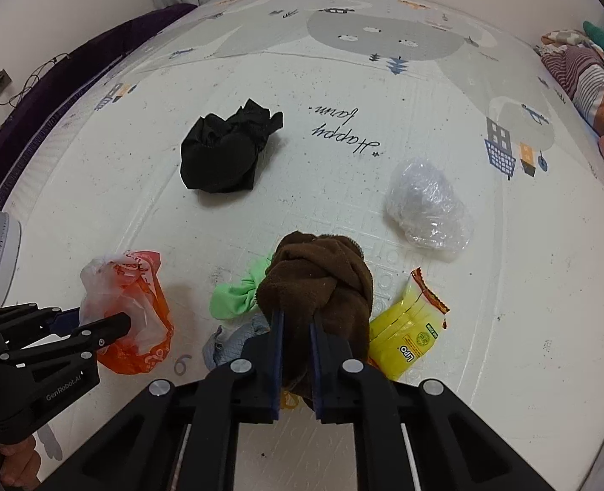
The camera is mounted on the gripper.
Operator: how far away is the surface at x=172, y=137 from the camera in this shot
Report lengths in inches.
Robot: about 12.7 inches
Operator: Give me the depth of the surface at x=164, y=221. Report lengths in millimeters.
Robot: about 269 millimeters
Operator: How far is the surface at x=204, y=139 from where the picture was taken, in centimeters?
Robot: about 20.0 centimeters
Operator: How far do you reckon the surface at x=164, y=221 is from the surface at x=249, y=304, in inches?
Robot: about 6.0 inches
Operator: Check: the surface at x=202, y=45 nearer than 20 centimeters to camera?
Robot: no
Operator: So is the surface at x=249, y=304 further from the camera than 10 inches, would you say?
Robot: no
